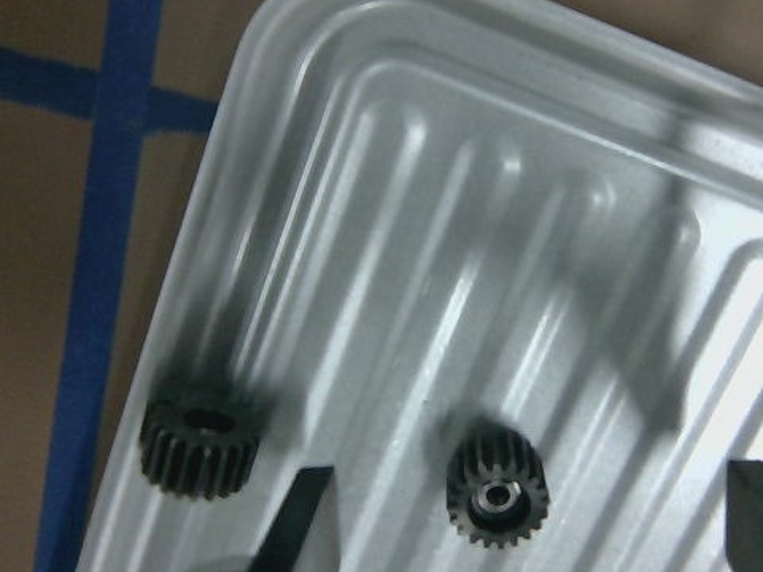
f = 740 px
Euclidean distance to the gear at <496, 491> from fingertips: 0.008 m
